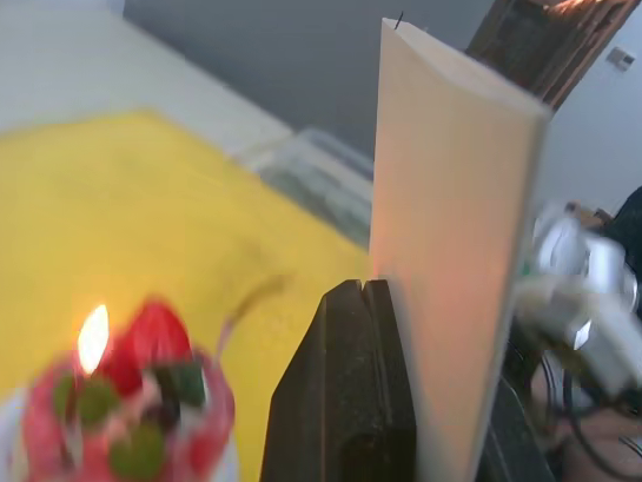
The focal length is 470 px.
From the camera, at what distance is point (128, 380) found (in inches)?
7.26

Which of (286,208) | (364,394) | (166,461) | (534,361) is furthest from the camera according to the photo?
(286,208)

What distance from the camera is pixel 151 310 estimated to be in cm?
20.9

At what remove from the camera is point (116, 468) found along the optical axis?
6.58 inches

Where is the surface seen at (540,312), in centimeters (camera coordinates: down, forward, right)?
(3.6, 23.0, 11.1)

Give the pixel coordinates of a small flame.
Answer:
[94, 339]

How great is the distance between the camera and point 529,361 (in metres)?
0.25

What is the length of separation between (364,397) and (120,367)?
157 millimetres

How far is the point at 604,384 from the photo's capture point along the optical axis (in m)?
0.20

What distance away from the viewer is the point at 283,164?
0.62 meters

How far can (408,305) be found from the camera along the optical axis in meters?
0.06

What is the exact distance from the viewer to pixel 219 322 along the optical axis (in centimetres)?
34.3

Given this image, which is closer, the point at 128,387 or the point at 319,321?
the point at 319,321

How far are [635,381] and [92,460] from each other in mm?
220

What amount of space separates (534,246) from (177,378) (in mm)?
218

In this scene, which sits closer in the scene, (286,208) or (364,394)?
(364,394)

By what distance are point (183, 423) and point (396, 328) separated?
0.498 feet

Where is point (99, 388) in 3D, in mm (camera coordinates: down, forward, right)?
(56, 177, -84)
